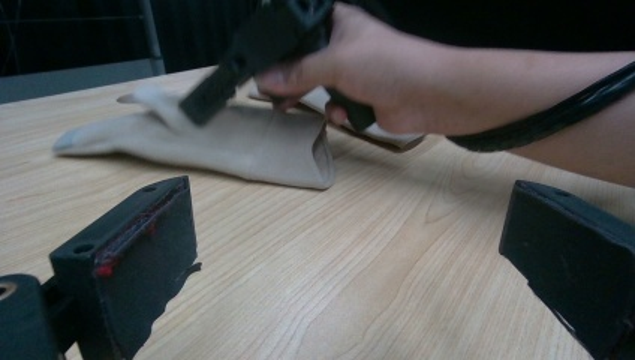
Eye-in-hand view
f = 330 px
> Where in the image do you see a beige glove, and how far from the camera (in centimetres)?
(223, 141), 26.5 cm
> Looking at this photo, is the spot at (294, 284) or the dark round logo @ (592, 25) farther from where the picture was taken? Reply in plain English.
The camera can't see the dark round logo from here.
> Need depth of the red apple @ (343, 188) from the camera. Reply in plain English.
I can't answer that: there isn't a red apple in the photo.
